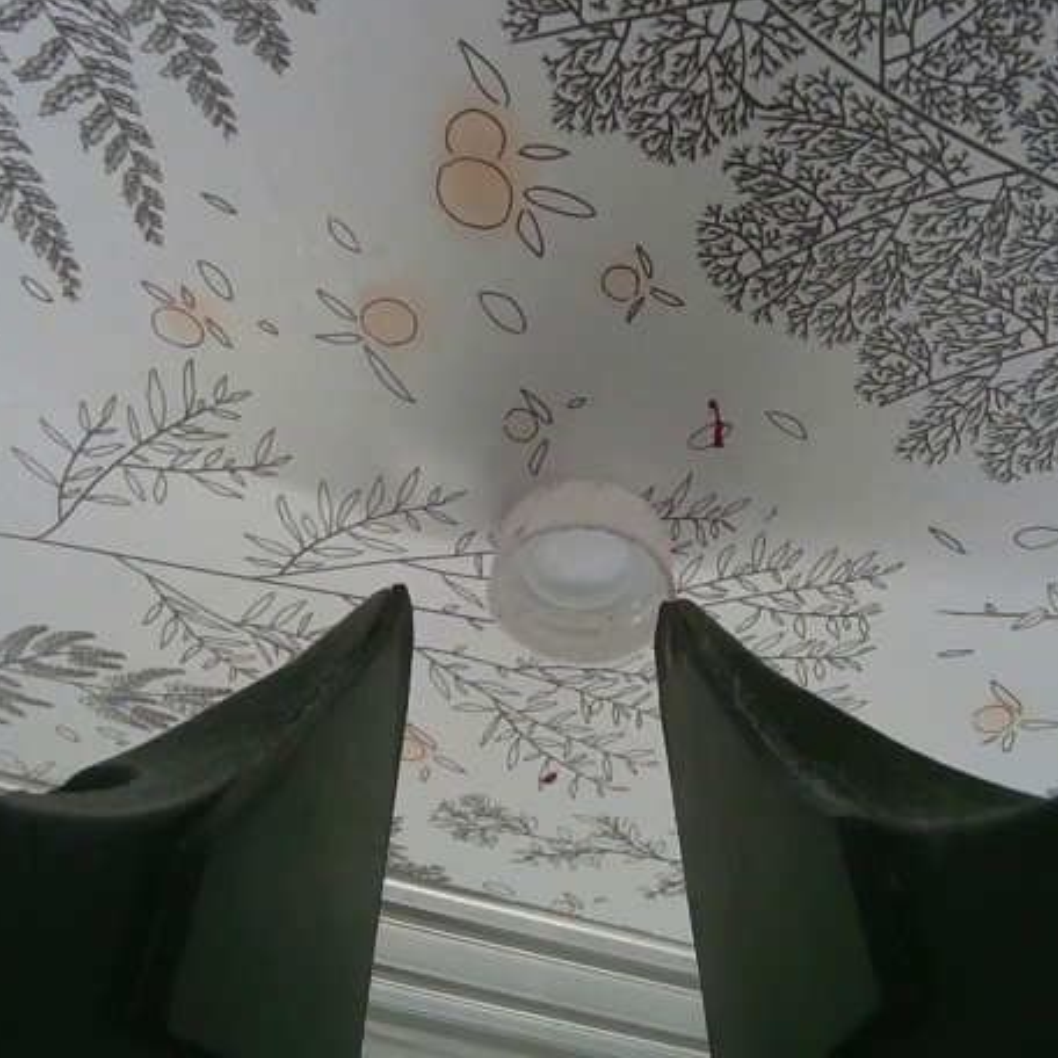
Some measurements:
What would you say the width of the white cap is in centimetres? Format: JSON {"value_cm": 3}
